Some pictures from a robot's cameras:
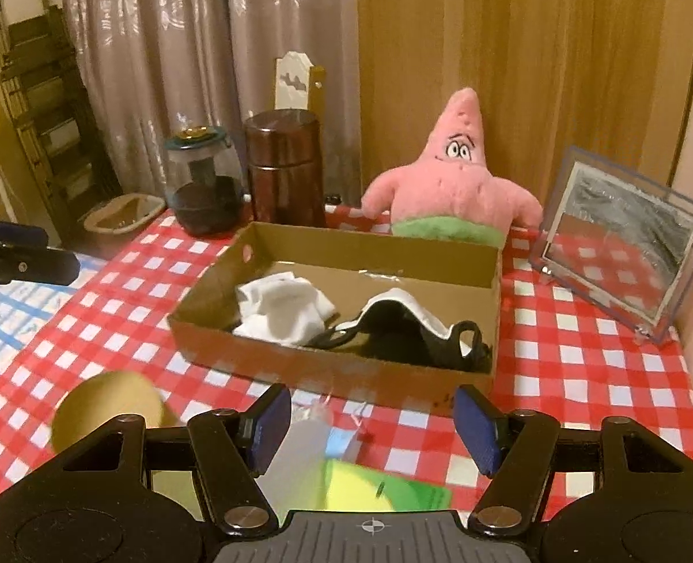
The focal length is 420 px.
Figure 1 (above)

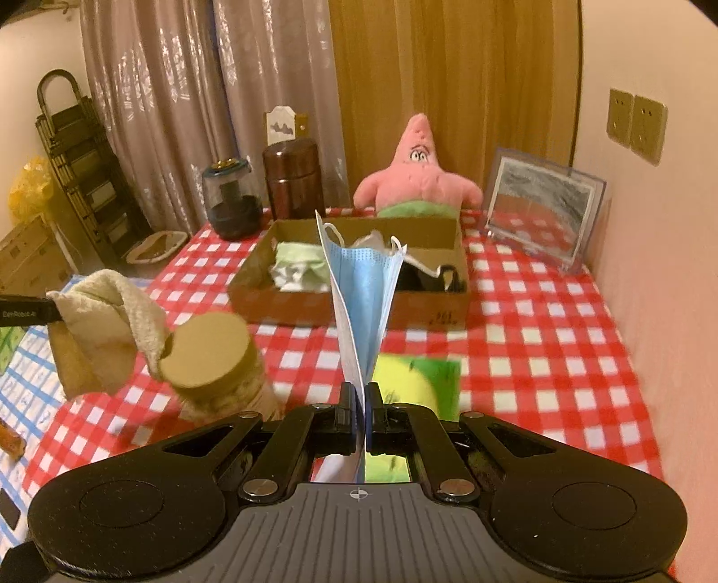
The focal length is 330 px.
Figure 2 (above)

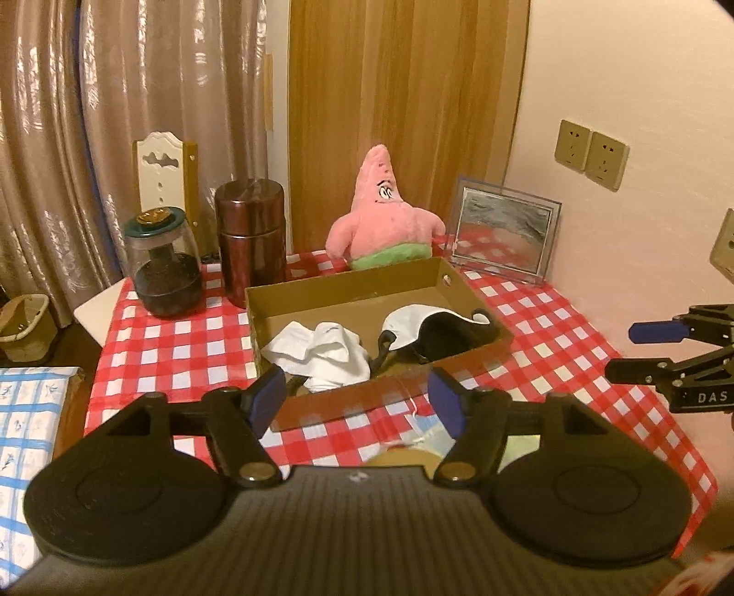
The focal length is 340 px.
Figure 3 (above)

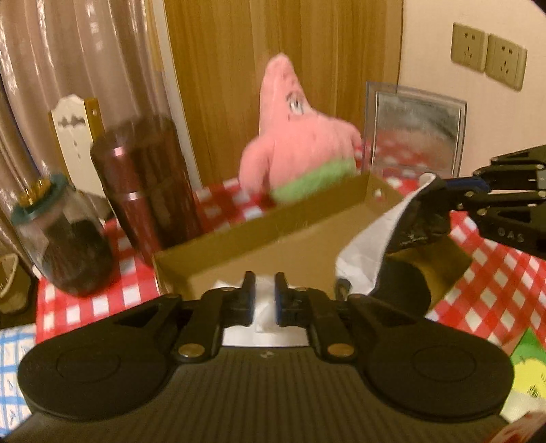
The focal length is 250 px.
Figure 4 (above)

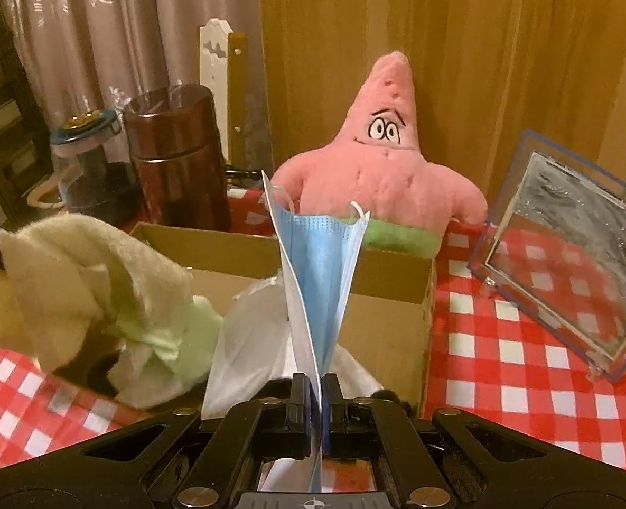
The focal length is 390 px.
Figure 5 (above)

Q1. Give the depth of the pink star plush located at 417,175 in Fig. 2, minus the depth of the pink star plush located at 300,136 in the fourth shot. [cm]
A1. 21 cm

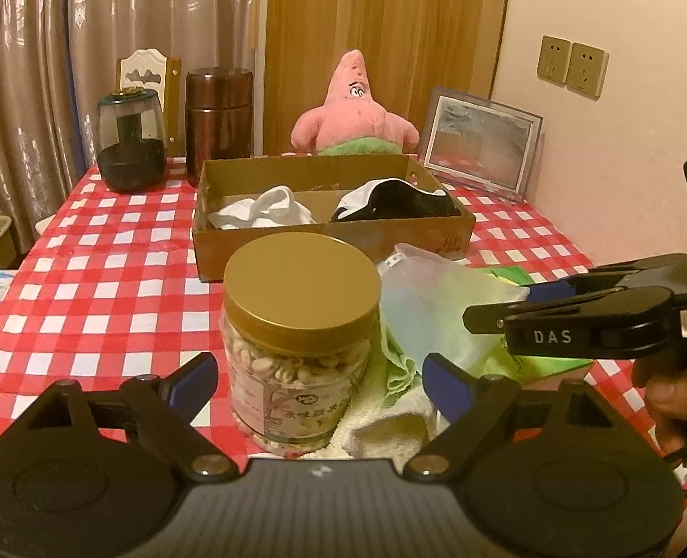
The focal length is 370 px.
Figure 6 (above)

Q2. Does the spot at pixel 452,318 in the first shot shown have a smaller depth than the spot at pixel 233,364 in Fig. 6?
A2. No

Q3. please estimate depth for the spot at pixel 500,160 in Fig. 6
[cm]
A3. 62 cm

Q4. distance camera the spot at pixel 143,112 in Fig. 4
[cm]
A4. 103 cm

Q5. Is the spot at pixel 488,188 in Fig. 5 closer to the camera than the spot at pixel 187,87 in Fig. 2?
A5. Yes

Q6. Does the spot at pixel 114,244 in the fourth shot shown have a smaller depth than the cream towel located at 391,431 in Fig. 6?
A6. No

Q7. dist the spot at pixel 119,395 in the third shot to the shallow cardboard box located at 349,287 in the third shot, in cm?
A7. 39 cm

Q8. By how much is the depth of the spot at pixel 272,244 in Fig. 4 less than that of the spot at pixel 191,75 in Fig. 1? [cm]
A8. 122 cm

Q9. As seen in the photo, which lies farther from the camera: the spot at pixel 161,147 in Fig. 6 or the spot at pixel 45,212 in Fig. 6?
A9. The spot at pixel 45,212 in Fig. 6

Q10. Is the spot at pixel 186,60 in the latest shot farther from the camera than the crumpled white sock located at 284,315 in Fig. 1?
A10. Yes

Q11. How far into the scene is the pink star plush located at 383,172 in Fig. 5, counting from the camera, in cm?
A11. 37 cm

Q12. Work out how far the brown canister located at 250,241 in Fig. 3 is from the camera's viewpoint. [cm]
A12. 48 cm

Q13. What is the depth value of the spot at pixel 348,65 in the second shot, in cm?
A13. 53 cm

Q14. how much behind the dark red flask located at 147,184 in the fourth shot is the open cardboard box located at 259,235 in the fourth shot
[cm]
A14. 8 cm

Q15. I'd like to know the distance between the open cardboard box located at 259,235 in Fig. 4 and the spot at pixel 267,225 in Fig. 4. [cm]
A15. 2 cm

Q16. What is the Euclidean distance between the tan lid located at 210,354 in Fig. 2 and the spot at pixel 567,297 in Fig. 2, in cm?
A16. 50 cm

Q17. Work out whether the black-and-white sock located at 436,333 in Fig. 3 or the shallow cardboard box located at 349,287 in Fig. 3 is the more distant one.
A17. The shallow cardboard box

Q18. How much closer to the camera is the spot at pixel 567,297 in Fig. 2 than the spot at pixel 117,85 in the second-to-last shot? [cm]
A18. 102 cm

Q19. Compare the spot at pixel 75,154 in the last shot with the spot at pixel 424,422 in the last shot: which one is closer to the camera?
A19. The spot at pixel 424,422 in the last shot

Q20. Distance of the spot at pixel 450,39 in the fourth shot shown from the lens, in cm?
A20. 31 cm

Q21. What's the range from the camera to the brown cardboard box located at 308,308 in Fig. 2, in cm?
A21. 45 cm

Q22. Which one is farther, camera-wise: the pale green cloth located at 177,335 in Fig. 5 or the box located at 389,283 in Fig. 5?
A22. The box

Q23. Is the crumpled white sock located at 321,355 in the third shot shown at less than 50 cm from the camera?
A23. Yes

